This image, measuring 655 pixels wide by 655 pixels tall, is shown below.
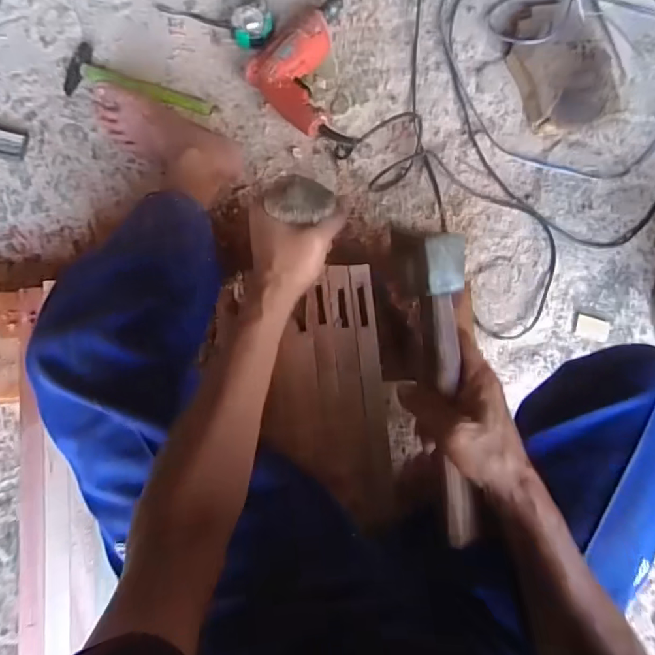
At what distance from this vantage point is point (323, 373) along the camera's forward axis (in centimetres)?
62.6

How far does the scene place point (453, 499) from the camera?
420mm

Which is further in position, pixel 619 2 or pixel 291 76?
pixel 619 2

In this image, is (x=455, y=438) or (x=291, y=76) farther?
(x=291, y=76)

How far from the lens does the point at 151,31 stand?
32.86 inches

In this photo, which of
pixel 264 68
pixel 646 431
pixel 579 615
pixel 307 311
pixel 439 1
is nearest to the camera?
pixel 579 615

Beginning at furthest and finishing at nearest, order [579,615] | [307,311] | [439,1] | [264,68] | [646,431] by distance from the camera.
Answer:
[439,1], [264,68], [307,311], [646,431], [579,615]

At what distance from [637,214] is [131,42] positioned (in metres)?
0.936

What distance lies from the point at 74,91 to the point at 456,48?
26.25 inches

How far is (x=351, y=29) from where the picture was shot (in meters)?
0.860

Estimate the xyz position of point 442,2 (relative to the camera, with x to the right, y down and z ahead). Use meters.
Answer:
(0.213, -0.600, 0.887)

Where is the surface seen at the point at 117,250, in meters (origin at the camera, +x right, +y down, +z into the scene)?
(-0.249, -0.091, 0.572)

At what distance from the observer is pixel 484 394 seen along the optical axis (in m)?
0.384

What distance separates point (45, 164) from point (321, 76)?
1.575 ft

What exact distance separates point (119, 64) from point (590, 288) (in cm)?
89.0

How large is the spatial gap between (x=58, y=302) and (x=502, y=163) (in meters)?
0.738

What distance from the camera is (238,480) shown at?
1.367 feet

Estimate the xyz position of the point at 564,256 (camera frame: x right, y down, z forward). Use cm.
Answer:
(40.9, -12.1, 82.2)

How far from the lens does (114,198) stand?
784 mm

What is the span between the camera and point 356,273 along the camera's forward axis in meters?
0.654

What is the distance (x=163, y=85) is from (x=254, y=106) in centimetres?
15.4

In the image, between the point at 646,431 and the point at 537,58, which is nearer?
the point at 646,431

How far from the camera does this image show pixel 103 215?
78.1cm
